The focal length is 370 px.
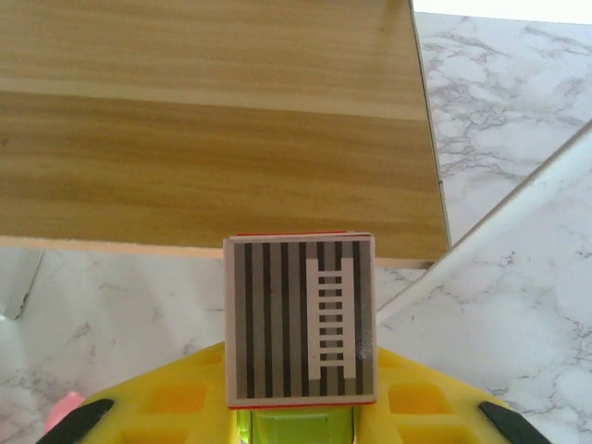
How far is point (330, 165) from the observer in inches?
6.83

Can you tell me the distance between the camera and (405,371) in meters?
0.075

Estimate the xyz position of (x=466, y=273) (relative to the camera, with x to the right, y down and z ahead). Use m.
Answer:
(0.155, 0.044, 0.328)

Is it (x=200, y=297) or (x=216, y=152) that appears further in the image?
(x=200, y=297)

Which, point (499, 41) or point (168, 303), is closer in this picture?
point (168, 303)

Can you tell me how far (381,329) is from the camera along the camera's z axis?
0.989 feet

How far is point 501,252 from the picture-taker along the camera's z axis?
0.339m

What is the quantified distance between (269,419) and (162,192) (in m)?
0.120

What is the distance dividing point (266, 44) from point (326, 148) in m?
0.079

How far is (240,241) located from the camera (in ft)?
0.210

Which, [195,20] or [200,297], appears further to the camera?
[200,297]

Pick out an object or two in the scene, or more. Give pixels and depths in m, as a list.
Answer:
- striped block [301,319]: 0.063 m

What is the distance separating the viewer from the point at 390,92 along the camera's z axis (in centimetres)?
19.6

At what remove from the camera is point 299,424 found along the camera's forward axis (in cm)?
6.8

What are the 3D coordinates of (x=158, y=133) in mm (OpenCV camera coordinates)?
(-66, -44, 176)

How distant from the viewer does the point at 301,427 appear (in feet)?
0.223

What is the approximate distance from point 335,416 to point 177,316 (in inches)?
10.00

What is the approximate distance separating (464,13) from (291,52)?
407 mm
